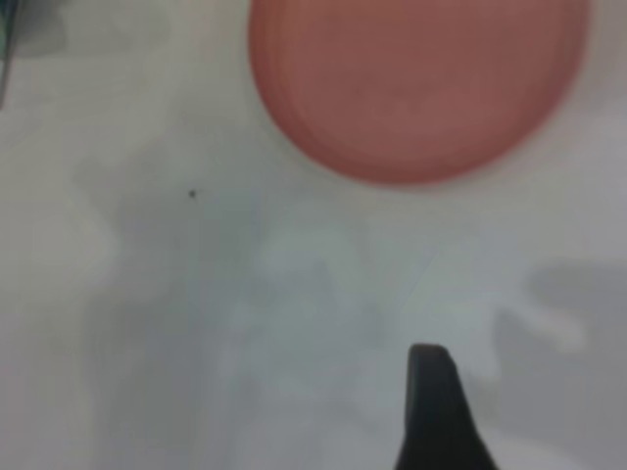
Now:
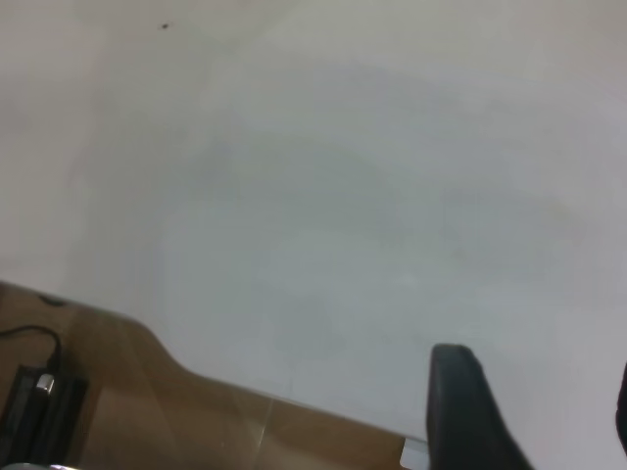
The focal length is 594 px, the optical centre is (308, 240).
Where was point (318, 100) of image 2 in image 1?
[381, 281]
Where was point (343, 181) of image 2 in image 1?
hidden
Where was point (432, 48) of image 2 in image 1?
[538, 181]
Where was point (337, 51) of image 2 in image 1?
[399, 202]
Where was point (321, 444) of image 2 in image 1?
hidden
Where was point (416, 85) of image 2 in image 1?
[519, 246]
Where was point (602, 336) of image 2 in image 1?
out of view
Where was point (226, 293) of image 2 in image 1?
out of view
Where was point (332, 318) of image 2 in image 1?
out of view
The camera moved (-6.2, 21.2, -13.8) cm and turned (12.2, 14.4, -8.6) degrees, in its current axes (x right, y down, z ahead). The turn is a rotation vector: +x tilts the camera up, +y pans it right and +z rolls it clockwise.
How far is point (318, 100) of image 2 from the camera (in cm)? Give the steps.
Same point in image 1: (381, 281)
Lens distortion: small
Without the rotation = (381, 281) rotated by (-12.2, -14.4, 8.6) degrees = (214, 412)
Parallax in y = 412 - 100 = 312 px
Pixels from centre = 412 - 240 = 172 px
Depth = (focal length * move down - pixels from centre * move ahead) / parallax = (594 * 21.2 - 172 * (-13.8)) / 312 = (12592.8 - (-2373.6)) / 312 = 14966.4 / 312 = 48.0 cm
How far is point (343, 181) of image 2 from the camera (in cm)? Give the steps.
Same point in image 1: hidden, so can't triangulate
Estimated depth: about 45.6 cm
